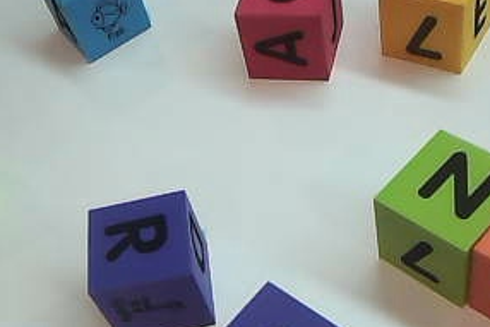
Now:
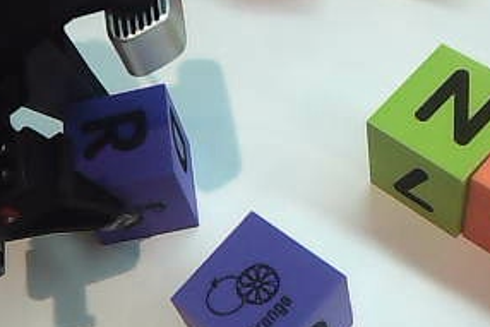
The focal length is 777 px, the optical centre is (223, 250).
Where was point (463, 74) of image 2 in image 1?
[461, 156]
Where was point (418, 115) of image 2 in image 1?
[421, 193]
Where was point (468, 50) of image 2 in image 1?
[465, 134]
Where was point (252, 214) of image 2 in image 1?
[269, 284]
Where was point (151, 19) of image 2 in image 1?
moved
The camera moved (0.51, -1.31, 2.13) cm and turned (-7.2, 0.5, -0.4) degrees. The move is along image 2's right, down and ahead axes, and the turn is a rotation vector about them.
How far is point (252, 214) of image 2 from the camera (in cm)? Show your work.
Match in image 1: (269, 284)
Lens distortion: small
Without the rotation = (269, 284) rotated by (7.2, -0.5, 0.4) degrees = (262, 187)
Parallax in y = 187 - 214 = -27 px
Pixels from centre = 187 - 250 = -63 px
Depth = (focal length * move down - pixels from centre * move ahead) / parallax = (777 * (-1.31) - (-63) * 2.13) / (-27) = (-1017.87 - (-134.19)) / (-27) = -883.68 / (-27) = 32.7 cm
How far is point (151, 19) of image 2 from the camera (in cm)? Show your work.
Match in image 1: it moved, so can't triangulate
Depth: about 26.3 cm
